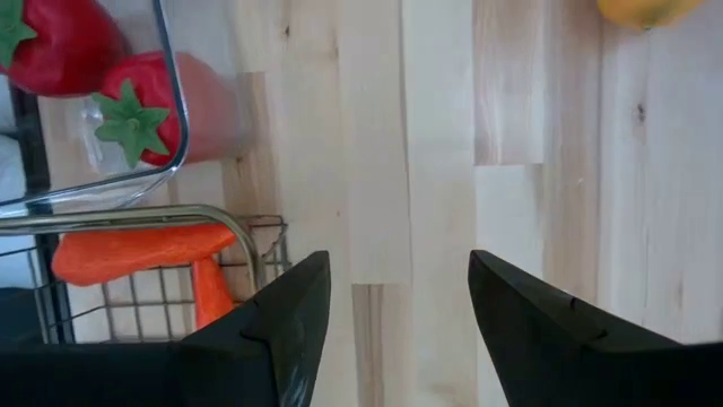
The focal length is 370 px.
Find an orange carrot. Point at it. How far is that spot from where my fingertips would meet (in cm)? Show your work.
Where the fingertips would meet: pixel (403, 270), depth ≈ 10.9 cm
Orange carrot: pixel (98, 256), depth ≈ 24.3 cm
Ahead = object depth - fingertip depth = 24.3 - 10.9 = 13.4 cm
Right of the fingertips ≈ -19.1 cm
Down from the fingertips ≈ 1.4 cm
Distance = √(ahead² + right² + down²) = √(13.4² + (-19.1)² + 1.4²) = 23.4 cm
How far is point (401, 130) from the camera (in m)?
0.24
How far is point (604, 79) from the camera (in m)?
0.23
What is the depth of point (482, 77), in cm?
23.5
